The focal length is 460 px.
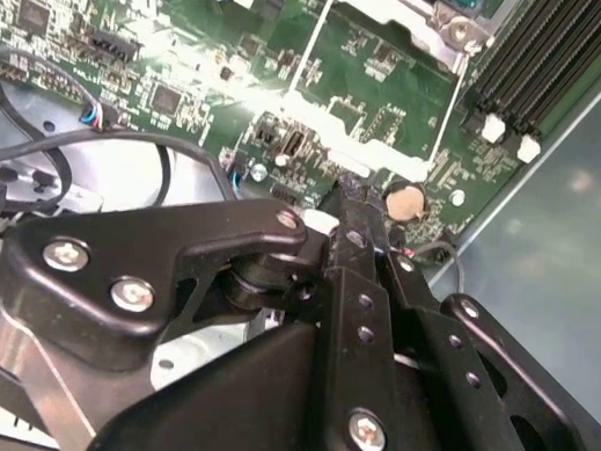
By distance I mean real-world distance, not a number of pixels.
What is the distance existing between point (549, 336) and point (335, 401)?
237 millimetres

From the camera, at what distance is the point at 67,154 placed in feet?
0.786

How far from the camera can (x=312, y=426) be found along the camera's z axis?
6.3 centimetres

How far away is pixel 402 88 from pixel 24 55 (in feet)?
0.530

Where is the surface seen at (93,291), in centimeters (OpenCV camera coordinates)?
(-3.0, 1.0, 6.7)

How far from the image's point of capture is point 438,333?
94 millimetres

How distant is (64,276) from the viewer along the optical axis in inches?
2.64

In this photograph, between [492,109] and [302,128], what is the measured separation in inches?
3.32

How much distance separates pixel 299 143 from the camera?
0.669 feet

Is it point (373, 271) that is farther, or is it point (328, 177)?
point (328, 177)

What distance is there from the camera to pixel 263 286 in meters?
0.110

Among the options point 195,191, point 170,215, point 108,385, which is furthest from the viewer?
point 195,191

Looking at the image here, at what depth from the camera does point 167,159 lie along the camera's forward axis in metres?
0.230

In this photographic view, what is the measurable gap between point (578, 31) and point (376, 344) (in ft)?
0.580

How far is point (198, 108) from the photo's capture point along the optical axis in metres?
0.211

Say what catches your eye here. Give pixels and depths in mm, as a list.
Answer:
- silvery cpu cover (398, 7): 175 mm

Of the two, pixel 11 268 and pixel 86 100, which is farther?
pixel 86 100

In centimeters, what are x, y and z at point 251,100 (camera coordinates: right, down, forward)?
(-2.2, -5.6, 20.8)
